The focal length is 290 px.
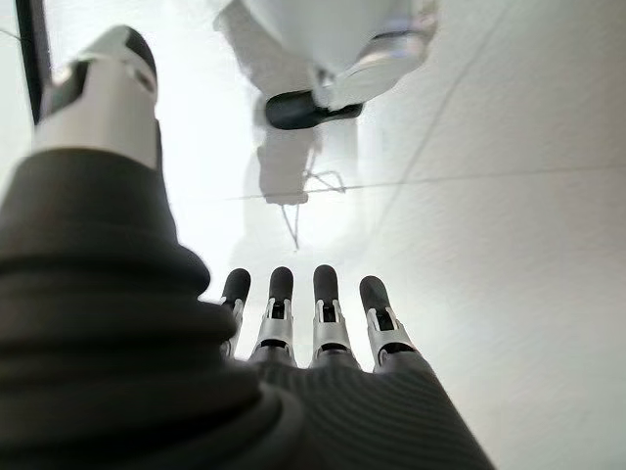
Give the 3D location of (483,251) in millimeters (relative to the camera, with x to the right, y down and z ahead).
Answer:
(311, 21, 464)

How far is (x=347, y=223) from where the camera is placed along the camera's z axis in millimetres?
485

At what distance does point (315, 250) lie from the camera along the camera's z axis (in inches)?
19.62

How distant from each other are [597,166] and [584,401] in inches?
15.37

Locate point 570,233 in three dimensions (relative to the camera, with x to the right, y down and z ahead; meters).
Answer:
(0.433, -0.007, 0.441)

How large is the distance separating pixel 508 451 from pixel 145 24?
944 mm

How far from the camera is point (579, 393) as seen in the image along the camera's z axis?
0.476 m

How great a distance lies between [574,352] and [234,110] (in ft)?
2.237

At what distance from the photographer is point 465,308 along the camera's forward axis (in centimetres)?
48.2

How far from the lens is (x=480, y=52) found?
1.375 ft

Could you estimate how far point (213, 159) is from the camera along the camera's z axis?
48.9cm

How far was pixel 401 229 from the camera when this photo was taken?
476 millimetres

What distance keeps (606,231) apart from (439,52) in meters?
0.372

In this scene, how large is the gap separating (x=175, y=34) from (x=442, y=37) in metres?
0.401

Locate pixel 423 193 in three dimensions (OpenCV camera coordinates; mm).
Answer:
(214, -71, 463)

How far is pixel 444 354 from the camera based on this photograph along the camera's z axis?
0.498m

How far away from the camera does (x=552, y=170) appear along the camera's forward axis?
0.431m

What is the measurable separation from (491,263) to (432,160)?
0.628 ft
